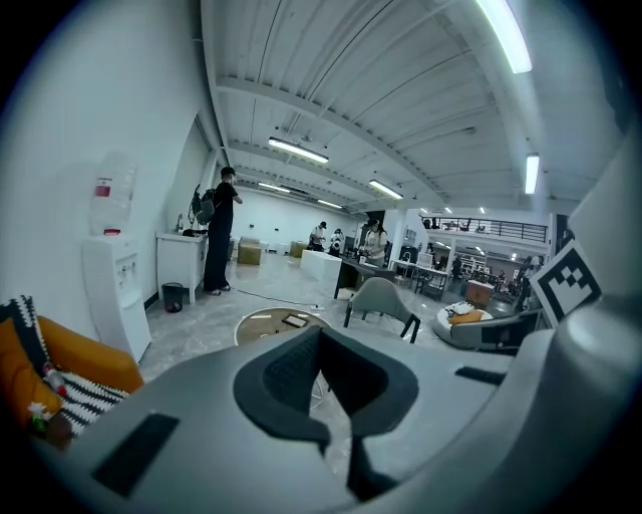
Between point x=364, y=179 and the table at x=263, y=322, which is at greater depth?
Point x=364, y=179.

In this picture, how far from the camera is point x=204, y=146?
About 7.1ft.

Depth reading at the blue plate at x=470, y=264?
Can't see any blue plate.

